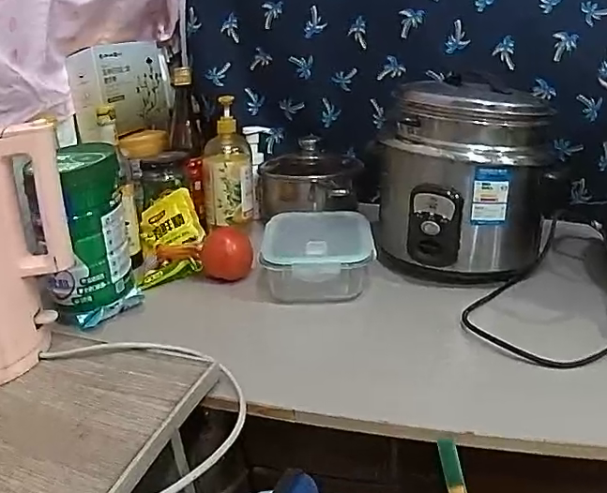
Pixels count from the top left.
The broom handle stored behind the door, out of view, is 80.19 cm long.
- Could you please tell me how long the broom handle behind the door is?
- 80.19 cm
- Could you tell me how far apart the lidded box @ (316, 256) and the surface at (575, 177) really are, in m?
- 0.540 metres
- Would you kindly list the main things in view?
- Kettle, green tub, bottles, yellow packet, tomato, lidded container, pot, rice cooker, cable
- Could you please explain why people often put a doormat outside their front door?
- It lets people wipe their shoes so that less dirt is carried indoors.
- The grey counter @ (438, 368) vs the surface at (175, 285): is the first one farther from the camera? Yes or no?
- no
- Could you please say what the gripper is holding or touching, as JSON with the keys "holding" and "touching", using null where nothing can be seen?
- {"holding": null, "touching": null}
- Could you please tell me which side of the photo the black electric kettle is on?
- The kettle is on the left side, but it is pale pink rather than black.
